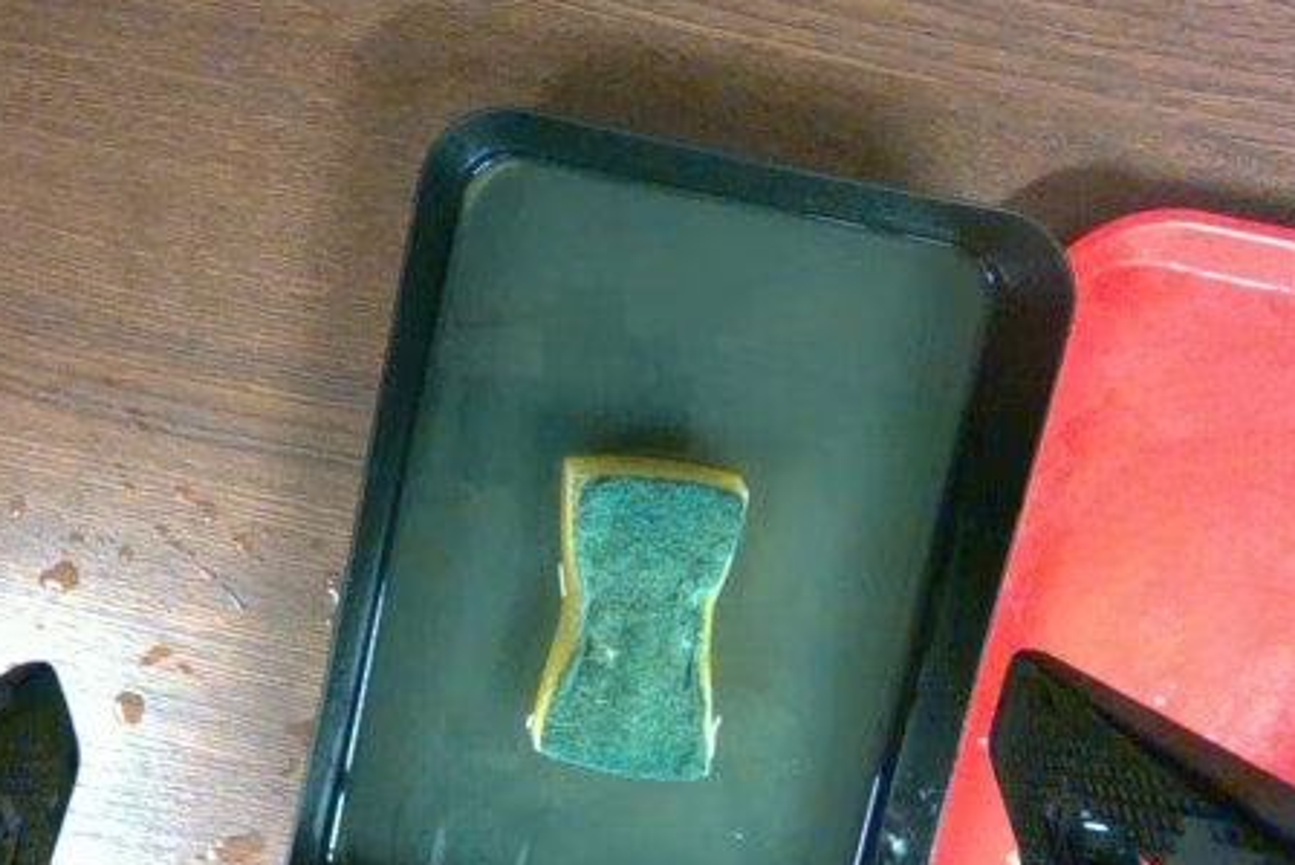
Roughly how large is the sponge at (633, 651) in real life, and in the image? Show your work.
Actual size: about 9.8 cm
Edge pixels: (617, 775), (658, 462)
Size in the image = sqrt((658 - 617)^2 + (775 - 462)^2) = 316 px
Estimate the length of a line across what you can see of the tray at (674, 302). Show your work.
Actual size: about 19.3 cm
Edge pixels: (366, 494), (987, 614)
Size in the image = sqrt((987 - 366)^2 + (614 - 494)^2) = 632 px
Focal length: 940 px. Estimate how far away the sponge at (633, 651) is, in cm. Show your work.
Depth = focal length * actual size / size in the image = 940 * 9.8 / 316 = 29.2 cm
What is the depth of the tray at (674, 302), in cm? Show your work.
Depth = focal length * actual size / size in the image = 940 * 19.3 / 632 = 28.7 cm
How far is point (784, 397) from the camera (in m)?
0.30
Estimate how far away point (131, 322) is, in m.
0.32
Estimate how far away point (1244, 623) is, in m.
0.30
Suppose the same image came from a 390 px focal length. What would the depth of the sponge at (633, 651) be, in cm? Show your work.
Depth = focal length * actual size / size in the image = 390 * 9.8 / 316 = 12.1 cm
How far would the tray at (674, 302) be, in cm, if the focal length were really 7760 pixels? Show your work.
Depth = focal length * actual size / size in the image = 7760 * 19.3 / 632 = 237.0 cm
